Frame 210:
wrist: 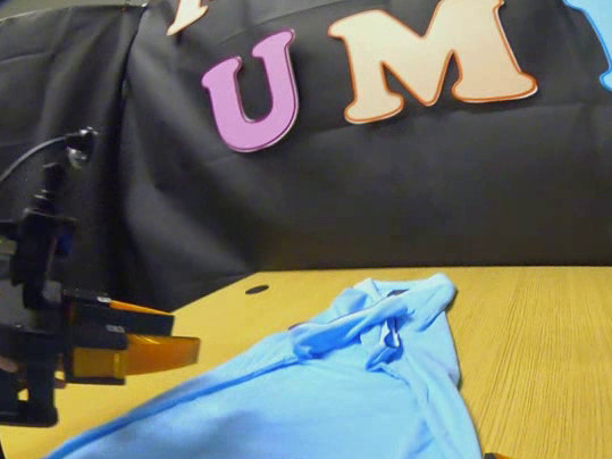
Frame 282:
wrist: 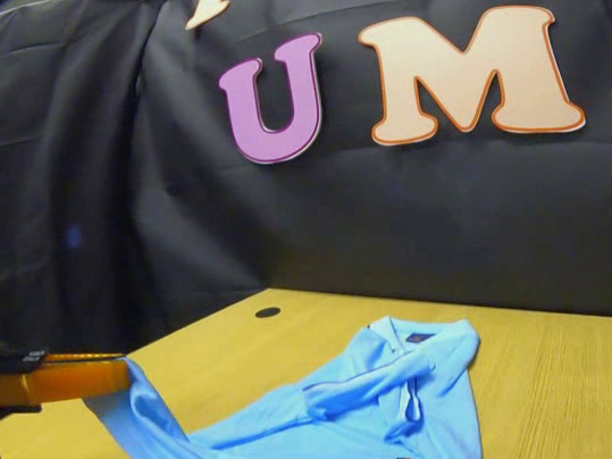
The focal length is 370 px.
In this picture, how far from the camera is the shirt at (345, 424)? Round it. 31 cm.
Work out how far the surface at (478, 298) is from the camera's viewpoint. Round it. It's roughly 58 cm from the lens.
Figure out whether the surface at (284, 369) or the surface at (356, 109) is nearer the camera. The surface at (284, 369) is closer to the camera.
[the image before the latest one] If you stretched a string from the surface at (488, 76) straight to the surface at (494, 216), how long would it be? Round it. That's roughly 29 cm.
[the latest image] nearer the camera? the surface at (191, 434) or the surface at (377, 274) The surface at (191, 434).
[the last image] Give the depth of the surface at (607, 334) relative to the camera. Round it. The surface at (607, 334) sits about 37 cm away.
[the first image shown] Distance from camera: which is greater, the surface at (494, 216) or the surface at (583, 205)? Farther: the surface at (494, 216)
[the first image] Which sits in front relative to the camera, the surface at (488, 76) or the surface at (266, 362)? The surface at (266, 362) sits closer.
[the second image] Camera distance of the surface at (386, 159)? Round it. About 63 cm from the camera.
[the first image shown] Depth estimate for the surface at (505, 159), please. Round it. It's roughly 55 cm from the lens.
